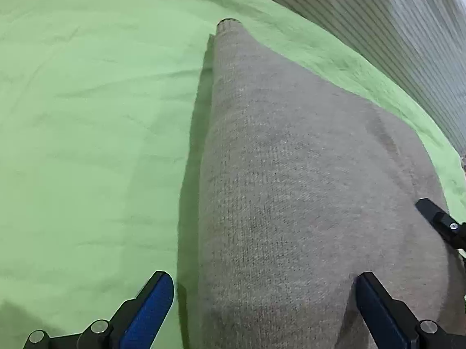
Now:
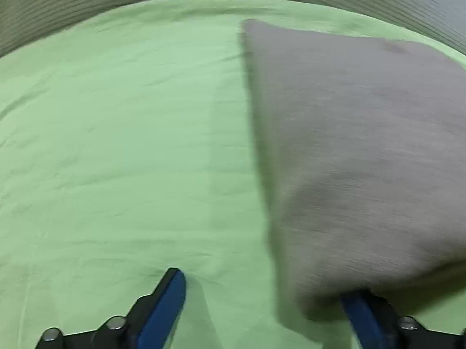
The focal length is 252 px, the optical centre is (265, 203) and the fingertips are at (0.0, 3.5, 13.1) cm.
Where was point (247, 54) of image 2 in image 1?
[210, 70]
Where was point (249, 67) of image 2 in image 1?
[207, 89]
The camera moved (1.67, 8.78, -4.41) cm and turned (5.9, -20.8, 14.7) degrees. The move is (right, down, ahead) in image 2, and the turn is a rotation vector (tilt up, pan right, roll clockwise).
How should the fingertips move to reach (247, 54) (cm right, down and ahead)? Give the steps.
Match in image 1: (210, 70)
Lens distortion: too large to triangulate
Depth by eye ≈ 24.1 cm
Right of the camera ≈ -1.9 cm
Down from the camera ≈ -16.4 cm
Offset = (right, down, depth) − fingertips = (-1.9, -16.4, 24.1) − (0.0, 3.5, 13.1) = (-1.9, -19.9, 11.0) cm
Is that point where the fingertips would close? no
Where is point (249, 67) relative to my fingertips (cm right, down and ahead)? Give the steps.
Match in image 1: (207, 89)
Lens distortion: too large to triangulate
Depth by eye ≈ 23.1 cm
Right of the camera ≈ -1.6 cm
Down from the camera ≈ -14.0 cm
Offset = (right, down, depth) − fingertips = (-1.6, -14.0, 23.1) − (0.0, 3.5, 13.1) = (-1.6, -17.5, 10.0) cm
Is that point where the fingertips would close? no
